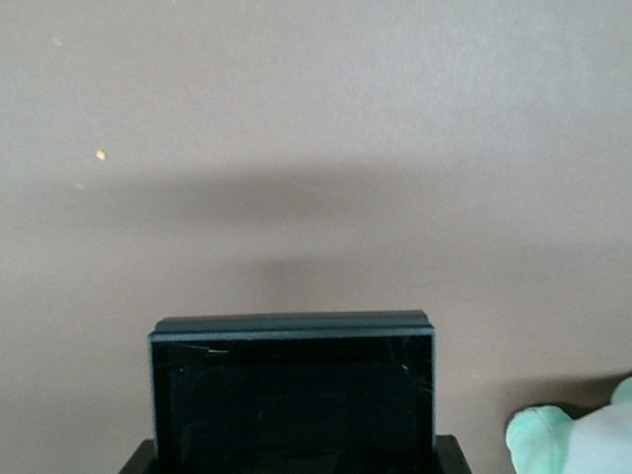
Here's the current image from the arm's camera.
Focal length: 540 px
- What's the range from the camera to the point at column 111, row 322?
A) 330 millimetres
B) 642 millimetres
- A
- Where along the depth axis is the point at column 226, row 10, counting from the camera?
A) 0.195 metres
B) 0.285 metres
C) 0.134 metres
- B
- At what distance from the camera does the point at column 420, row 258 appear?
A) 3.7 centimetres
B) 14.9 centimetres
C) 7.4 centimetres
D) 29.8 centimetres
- D
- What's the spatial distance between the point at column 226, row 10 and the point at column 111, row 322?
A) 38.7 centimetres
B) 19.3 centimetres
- B
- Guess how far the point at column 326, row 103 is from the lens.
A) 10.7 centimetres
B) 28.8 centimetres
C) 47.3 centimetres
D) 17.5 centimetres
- B
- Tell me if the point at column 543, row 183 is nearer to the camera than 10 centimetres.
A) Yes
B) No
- B
